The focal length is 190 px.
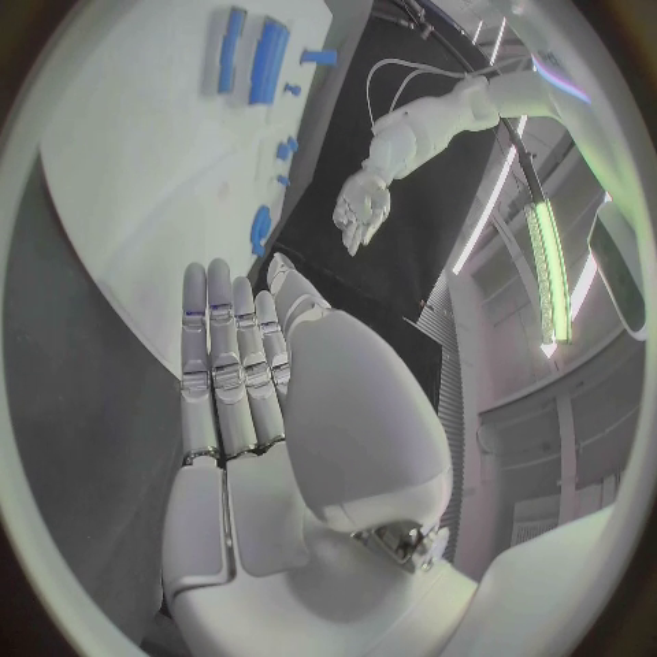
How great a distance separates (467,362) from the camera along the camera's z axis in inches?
63.72

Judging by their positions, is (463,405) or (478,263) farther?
(478,263)

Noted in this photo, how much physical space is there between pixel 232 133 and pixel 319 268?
96.9cm

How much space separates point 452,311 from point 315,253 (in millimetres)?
1662

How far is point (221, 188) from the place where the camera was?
0.155m

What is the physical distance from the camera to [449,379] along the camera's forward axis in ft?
4.675

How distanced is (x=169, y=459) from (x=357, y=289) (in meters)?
1.097

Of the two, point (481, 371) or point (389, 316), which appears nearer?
point (389, 316)

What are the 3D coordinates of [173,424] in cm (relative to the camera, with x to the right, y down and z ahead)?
(-22.4, 11.7, 21.0)

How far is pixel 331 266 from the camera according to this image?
1.086m

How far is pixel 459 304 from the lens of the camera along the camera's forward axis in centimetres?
187.1

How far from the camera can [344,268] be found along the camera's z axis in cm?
109.5

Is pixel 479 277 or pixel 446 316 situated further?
pixel 479 277

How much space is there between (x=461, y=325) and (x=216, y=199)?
235.7 cm

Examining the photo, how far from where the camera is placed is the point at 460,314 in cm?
181.6

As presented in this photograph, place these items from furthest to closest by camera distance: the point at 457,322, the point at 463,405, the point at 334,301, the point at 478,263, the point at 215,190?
1. the point at 478,263
2. the point at 457,322
3. the point at 463,405
4. the point at 334,301
5. the point at 215,190

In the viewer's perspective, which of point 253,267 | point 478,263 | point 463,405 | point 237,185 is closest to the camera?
point 237,185

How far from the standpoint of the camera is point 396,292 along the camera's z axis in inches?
45.89

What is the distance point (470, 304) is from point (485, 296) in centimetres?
53.6

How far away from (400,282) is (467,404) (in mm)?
1306

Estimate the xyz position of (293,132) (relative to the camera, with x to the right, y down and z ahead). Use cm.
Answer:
(-5.2, -28.9, 26.5)

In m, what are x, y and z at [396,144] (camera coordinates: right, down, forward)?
(0.148, -0.292, 0.280)

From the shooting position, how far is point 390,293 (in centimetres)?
117.5
